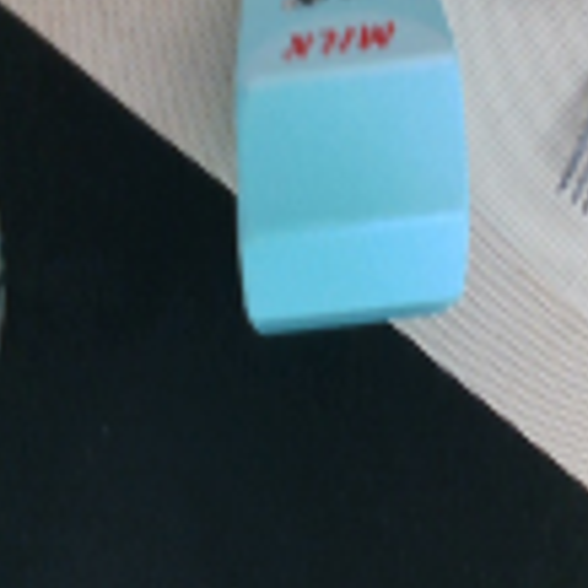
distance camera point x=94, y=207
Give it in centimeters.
About 21.5 centimeters.
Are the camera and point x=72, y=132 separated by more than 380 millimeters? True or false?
False.
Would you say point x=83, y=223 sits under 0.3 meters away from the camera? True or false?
True.
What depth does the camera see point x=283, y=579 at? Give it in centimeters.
About 26.7 centimeters.
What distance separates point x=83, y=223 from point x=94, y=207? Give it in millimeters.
About 6 millimeters.
